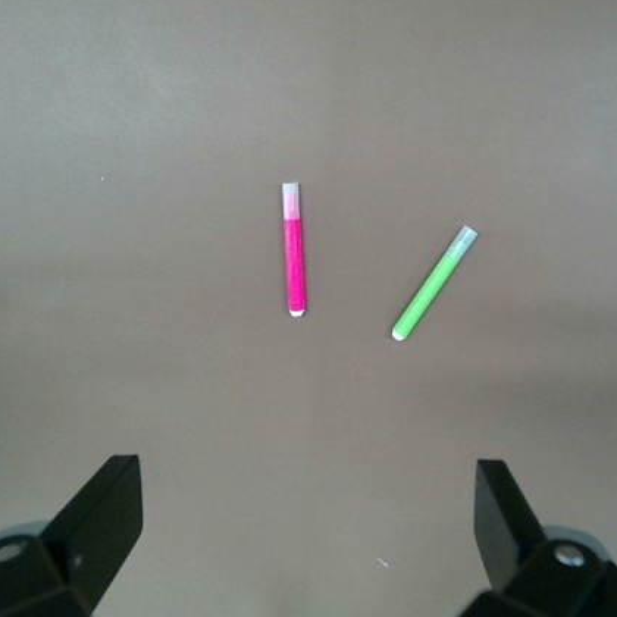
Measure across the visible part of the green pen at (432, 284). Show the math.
Actual size: about 13.3 cm
Endpoints: (395, 339), (471, 229)
Size in the image = sqrt((471 - 395)^2 + (339 - 229)^2) = 134 px
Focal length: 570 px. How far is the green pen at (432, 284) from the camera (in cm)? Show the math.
Depth = focal length * actual size / size in the image = 570 * 13.3 / 134 = 56.6 cm
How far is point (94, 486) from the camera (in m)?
0.13
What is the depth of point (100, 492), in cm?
12.9
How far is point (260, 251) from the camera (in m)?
0.57
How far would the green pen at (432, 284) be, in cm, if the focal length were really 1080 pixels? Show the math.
Depth = focal length * actual size / size in the image = 1080 * 13.3 / 134 = 107.2 cm
